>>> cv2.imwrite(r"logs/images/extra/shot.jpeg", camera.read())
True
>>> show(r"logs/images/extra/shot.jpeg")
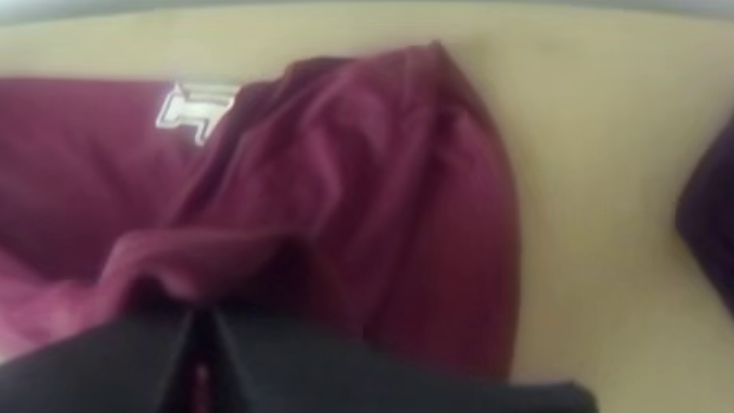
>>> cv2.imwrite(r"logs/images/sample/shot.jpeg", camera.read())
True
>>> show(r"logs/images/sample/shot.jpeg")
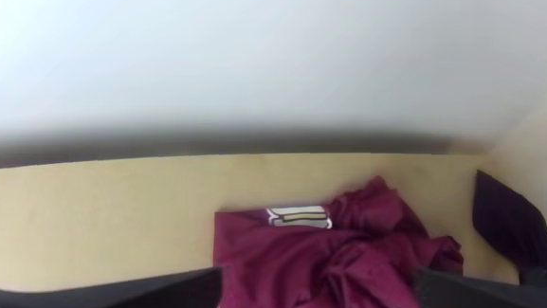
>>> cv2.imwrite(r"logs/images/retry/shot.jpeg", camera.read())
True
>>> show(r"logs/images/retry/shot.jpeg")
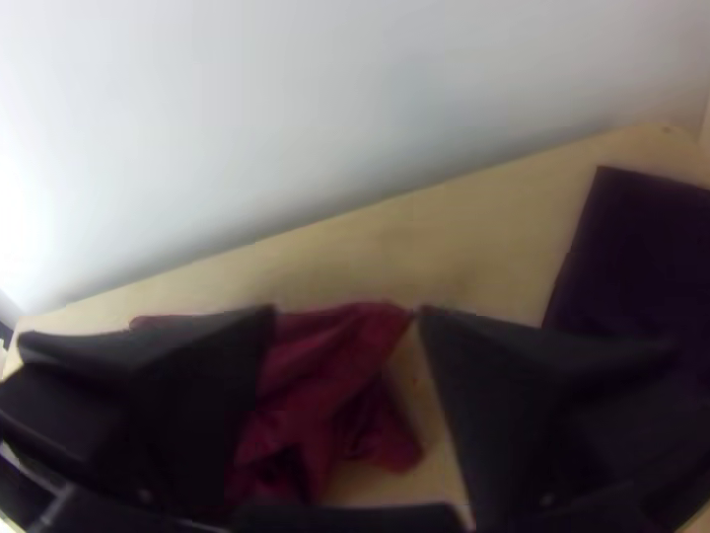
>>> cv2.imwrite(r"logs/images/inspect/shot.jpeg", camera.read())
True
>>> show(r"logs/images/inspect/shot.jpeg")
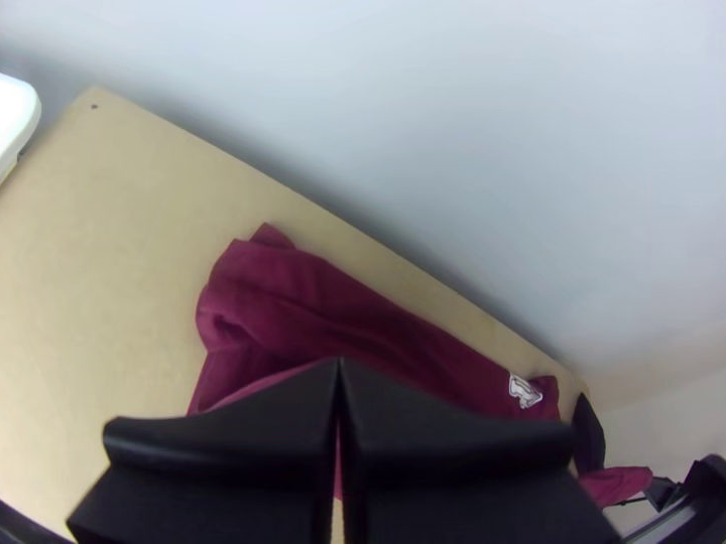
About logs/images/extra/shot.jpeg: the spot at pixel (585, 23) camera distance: 365 millimetres
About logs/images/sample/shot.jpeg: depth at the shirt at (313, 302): 321 millimetres
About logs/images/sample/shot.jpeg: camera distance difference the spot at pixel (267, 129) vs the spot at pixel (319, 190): 146 millimetres
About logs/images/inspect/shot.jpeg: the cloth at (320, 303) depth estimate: 303 millimetres
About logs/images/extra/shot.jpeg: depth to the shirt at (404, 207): 307 millimetres
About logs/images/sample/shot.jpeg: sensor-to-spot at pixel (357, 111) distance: 611 millimetres
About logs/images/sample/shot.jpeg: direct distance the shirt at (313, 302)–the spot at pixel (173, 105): 346 millimetres
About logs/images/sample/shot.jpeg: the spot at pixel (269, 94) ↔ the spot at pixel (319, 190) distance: 177 millimetres
